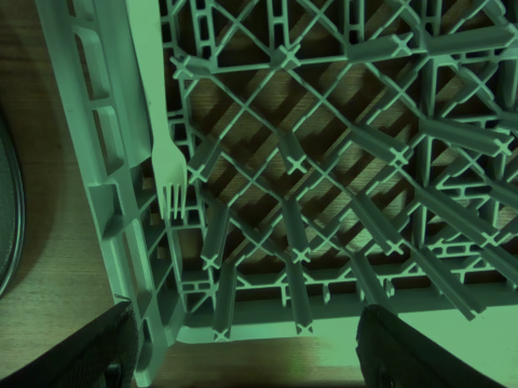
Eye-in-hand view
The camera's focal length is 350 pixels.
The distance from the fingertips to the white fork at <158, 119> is 18.0 cm.
